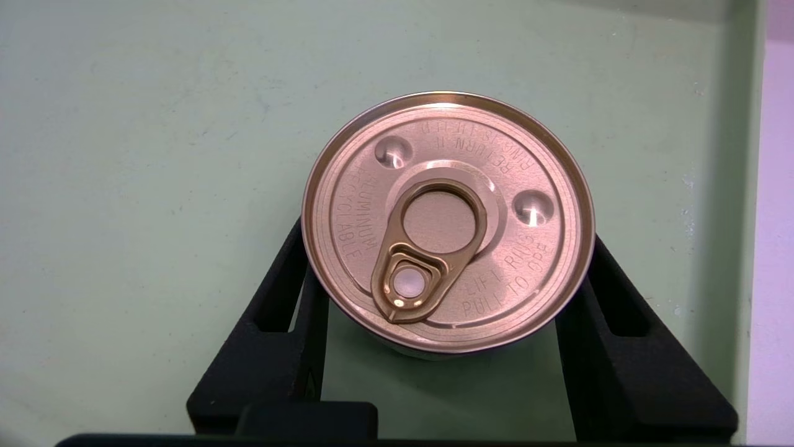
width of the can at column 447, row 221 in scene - 6.6 centimetres
